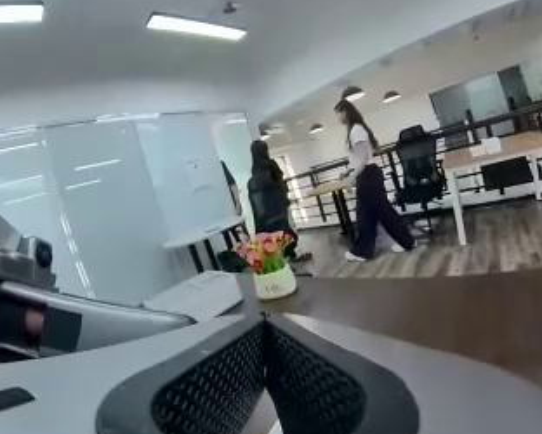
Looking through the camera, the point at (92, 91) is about 2.49 m away.
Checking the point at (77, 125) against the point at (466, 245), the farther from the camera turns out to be the point at (77, 125).
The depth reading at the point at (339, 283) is 0.73 m.
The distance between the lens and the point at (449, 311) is 0.45 m.
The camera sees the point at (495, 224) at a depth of 2.05 m.
